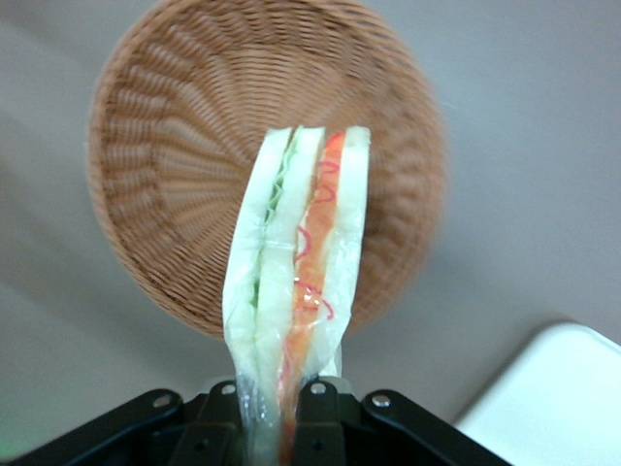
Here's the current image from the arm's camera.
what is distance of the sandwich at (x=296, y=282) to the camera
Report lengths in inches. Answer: Maybe 5.4 inches.
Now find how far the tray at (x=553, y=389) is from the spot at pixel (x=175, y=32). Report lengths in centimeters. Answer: Close to 46.2 centimeters.
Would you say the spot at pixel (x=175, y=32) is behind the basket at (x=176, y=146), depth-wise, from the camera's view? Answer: No
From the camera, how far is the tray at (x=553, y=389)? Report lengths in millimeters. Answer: Maybe 358 millimeters.
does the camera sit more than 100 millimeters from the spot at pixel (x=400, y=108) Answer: Yes
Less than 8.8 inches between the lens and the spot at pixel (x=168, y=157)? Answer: No
